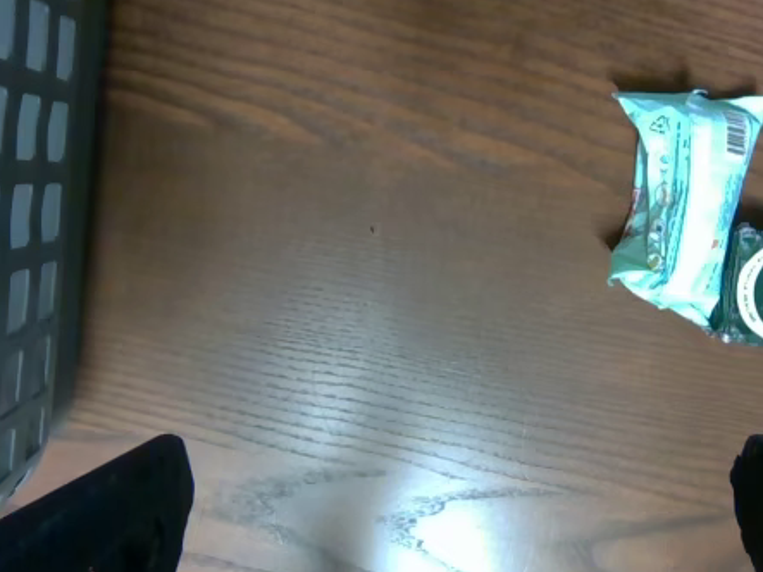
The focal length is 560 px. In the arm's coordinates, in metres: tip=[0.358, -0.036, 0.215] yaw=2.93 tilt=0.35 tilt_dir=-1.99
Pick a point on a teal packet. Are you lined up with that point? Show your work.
Teal packet: pixel (696, 131)
Where the gripper would land: (426, 286)
Error right in the image ≈ 0.133 m
Error up in the image ≈ 0.085 m
Image right, in the arm's axes = (cos(yaw), sin(yaw)) = (cos(2.93), sin(2.93)) = (-0.978, 0.210)
Image up, in the arm's axes = (-sin(yaw), cos(yaw)) = (-0.210, -0.978)
Move = error right * image right + error up * image up = 0.133 * (-0.978, 0.210) + 0.085 * (-0.210, -0.978) = (-0.148, -0.055) m
Target = tip + move = (0.358, -0.036) + (-0.148, -0.055) = (0.210, -0.091) m
Distance to move = sqrt((-0.148)^2 + (-0.055)^2) = 0.158 m
Lined up (within 0.02 m)? 0.158 >= 0.02, so no
